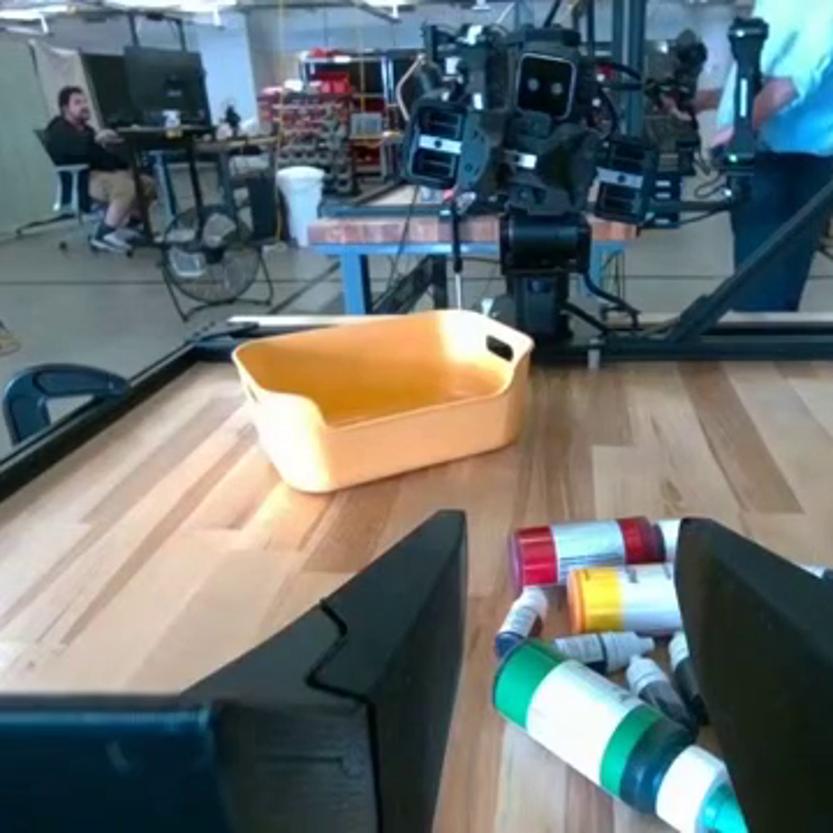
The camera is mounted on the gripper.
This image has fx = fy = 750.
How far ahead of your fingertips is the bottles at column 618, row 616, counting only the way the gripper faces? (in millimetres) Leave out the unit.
203

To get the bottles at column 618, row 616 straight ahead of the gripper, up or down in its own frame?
down

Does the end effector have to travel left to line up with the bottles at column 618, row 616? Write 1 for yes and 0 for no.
0

